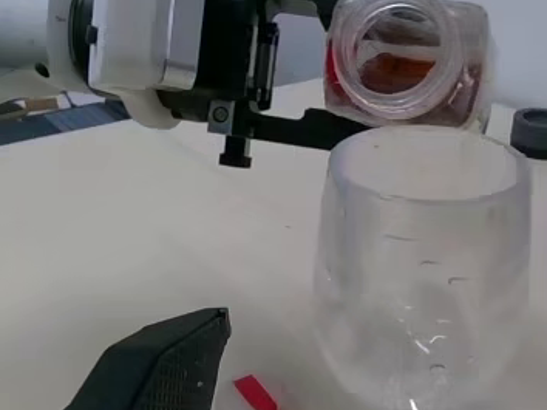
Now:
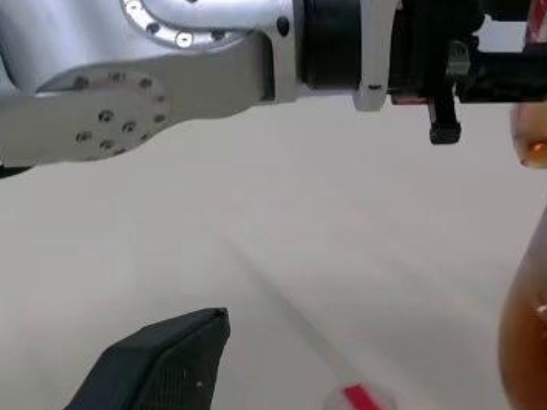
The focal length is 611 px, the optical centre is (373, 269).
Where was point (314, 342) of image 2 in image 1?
hidden
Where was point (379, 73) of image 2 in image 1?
moved
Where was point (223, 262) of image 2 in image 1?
[113, 269]
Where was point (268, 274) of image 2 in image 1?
[159, 277]
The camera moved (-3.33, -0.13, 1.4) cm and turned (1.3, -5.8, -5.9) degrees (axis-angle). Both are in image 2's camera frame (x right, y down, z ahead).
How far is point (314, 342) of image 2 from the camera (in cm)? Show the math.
Same point in image 1: hidden, so can't triangulate
Estimated depth ≈ 36.6 cm
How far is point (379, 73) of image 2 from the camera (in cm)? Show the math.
Same point in image 1: it moved, so can't triangulate
Estimated depth ≈ 24.3 cm
